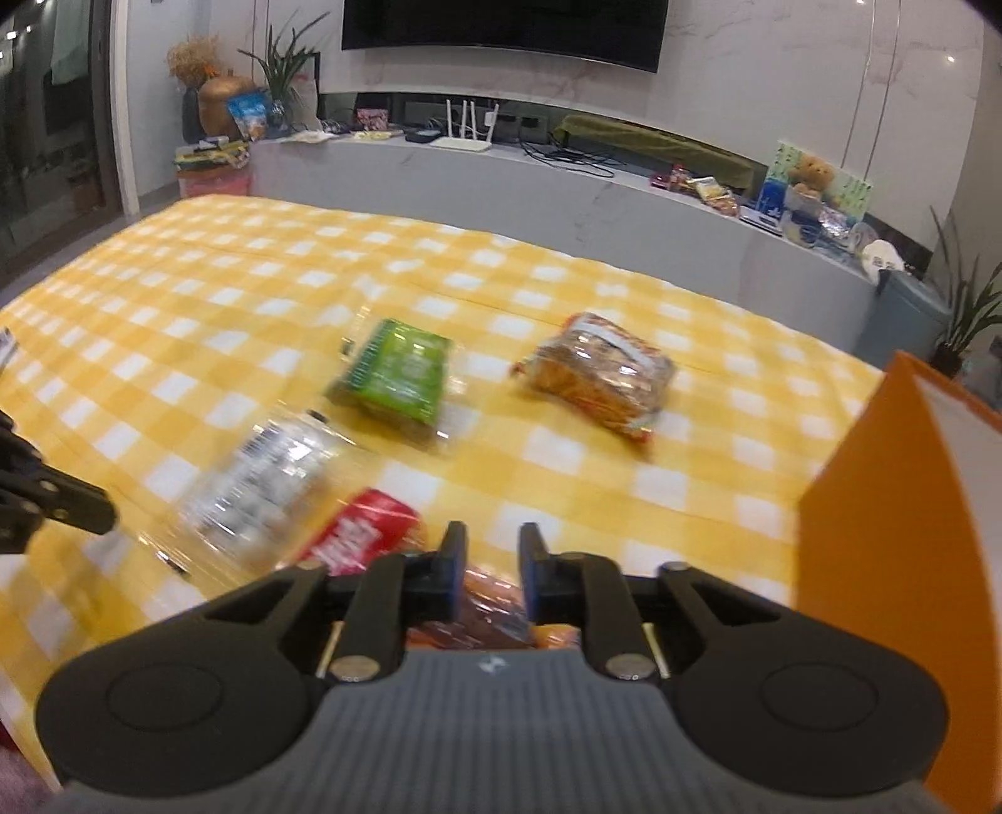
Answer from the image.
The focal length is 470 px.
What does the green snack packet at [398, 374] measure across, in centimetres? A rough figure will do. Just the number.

5

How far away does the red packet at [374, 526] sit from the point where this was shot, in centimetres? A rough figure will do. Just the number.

18

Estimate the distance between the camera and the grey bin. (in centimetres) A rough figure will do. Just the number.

99

